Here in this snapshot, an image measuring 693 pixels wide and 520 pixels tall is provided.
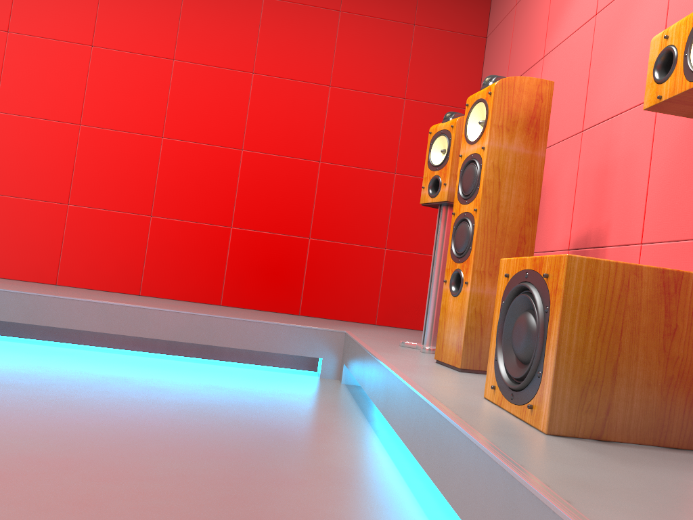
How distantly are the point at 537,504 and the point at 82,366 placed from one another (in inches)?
87.1

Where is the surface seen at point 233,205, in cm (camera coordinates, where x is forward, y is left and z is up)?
(381, 72, 35)

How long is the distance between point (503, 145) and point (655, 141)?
492 millimetres

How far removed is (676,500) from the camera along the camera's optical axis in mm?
852

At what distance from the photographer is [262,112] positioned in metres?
3.85

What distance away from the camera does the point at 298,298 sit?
384cm

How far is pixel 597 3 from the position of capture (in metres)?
2.53

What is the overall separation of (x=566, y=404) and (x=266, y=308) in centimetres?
280

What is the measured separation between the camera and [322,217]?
3.88m

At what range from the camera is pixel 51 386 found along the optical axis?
211 cm

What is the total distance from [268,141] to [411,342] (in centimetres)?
183

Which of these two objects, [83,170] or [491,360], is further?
[83,170]

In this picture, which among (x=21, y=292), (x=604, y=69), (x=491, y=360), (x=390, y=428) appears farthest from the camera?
(x=21, y=292)

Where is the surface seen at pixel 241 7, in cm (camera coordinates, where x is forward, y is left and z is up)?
(385, 67, 162)

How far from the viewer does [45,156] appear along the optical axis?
12.1 feet

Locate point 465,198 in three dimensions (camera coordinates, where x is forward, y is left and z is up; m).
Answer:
(2.12, -0.42, 0.22)

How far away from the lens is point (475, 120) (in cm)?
217

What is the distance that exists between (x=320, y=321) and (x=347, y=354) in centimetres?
67

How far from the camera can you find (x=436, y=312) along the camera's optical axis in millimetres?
2604

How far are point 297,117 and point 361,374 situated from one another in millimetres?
2059

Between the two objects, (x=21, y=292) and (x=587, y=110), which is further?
(x=21, y=292)

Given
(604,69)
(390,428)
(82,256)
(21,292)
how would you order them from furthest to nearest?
(82,256) → (21,292) → (604,69) → (390,428)

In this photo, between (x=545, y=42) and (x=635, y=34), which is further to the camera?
(x=545, y=42)
